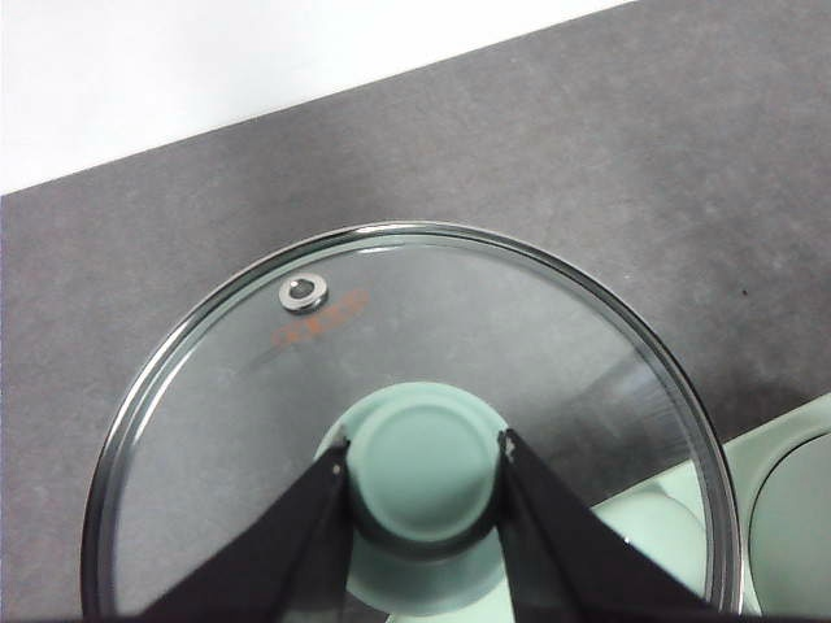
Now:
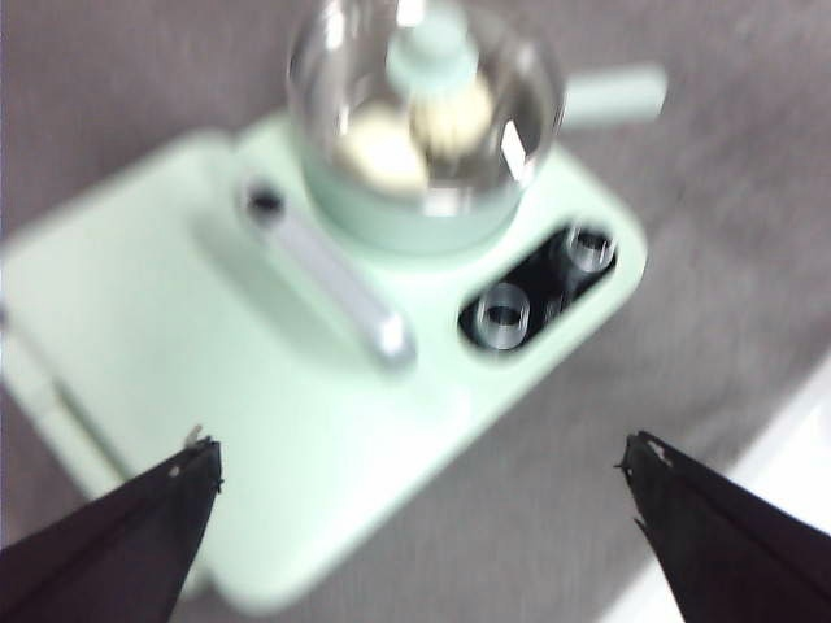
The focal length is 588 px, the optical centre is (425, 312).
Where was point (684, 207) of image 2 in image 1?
out of view
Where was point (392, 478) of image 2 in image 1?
out of view
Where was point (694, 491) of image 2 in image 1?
on the gripper
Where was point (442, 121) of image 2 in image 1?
out of view
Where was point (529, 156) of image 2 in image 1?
out of view
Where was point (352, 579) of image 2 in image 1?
out of view
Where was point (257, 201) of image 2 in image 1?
out of view
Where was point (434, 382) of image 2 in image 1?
out of view
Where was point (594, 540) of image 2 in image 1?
out of view
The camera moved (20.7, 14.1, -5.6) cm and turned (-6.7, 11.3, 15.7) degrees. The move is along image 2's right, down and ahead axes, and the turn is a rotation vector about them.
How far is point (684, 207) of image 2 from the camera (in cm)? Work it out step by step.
In image 1: out of view, so can't triangulate
Depth by eye: about 49.6 cm
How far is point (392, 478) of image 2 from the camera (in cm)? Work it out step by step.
In image 1: out of view, so can't triangulate
Depth by eye: about 31.2 cm
